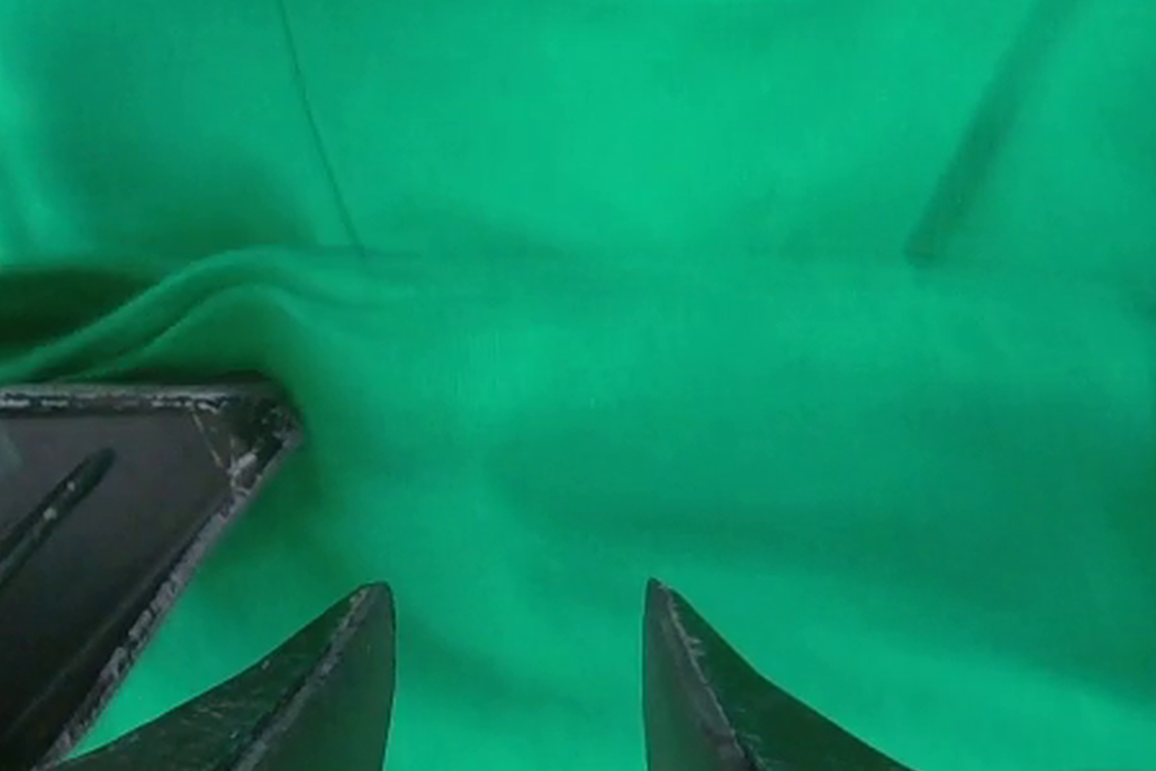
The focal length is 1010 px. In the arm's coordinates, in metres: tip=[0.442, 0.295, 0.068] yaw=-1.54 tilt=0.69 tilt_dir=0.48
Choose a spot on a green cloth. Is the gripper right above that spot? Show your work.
Green cloth: at (738, 240)
Where the gripper would land: (598, 531)
Offset right in the image: about 0.024 m
Offset up in the image: about 0.052 m
Image right, in the arm's axes = (cos(yaw), sin(yaw)) = (cos(-1.54), sin(-1.54)) = (0.031, -1.000)
Image up, in the arm's axes = (-sin(yaw), cos(yaw)) = (1.000, 0.031)
Move = offset right * image right + offset up * image up = 0.024 * (0.031, -1.000) + 0.052 * (1.000, 0.031) = (0.053, -0.022) m
Goal = tip + move = (0.442, 0.295) + (0.053, -0.022) = (0.495, 0.273) m
Distance to move = sqrt(0.053^2 + (-0.022)^2) = 0.057 m
Lined up (within 0.02 m)? 0.057 >= 0.02, so no
